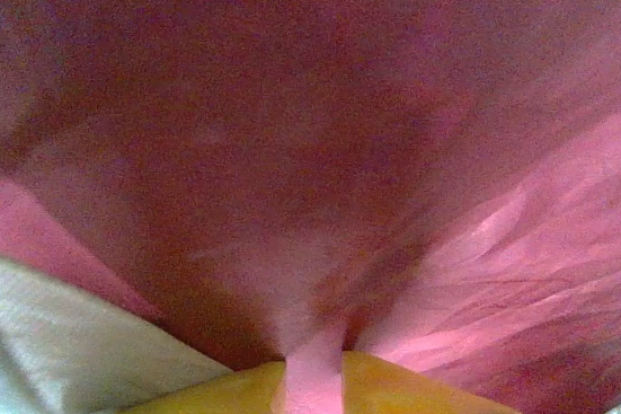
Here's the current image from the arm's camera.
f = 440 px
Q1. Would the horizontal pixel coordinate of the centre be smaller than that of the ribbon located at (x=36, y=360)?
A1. No

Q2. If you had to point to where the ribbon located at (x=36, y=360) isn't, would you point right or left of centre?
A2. Right

